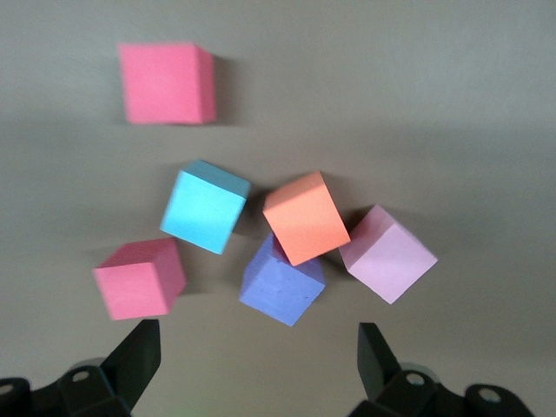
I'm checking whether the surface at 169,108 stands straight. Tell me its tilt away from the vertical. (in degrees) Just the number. 87
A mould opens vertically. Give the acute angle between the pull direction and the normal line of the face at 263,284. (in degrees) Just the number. 4
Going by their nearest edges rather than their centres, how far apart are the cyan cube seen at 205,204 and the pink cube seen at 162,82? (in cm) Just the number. 3.7
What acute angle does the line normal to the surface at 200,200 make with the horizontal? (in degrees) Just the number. 88
